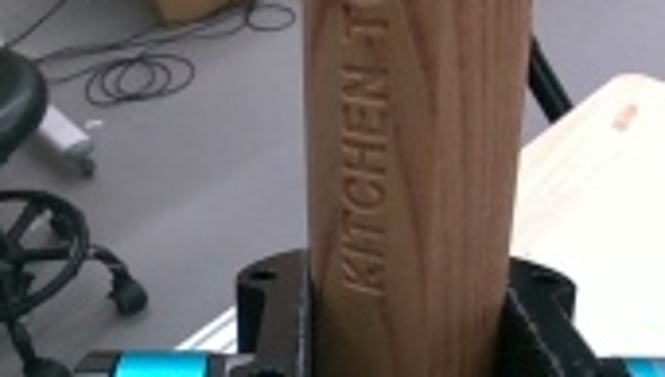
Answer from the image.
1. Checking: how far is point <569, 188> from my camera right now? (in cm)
roughly 68 centimetres
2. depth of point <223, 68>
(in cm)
roughly 218 centimetres
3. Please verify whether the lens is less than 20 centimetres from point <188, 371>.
yes
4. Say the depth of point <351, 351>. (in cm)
roughly 9 centimetres
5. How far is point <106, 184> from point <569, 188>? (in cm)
roughly 131 centimetres
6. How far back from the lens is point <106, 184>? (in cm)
roughly 180 centimetres
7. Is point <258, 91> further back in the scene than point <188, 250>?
yes
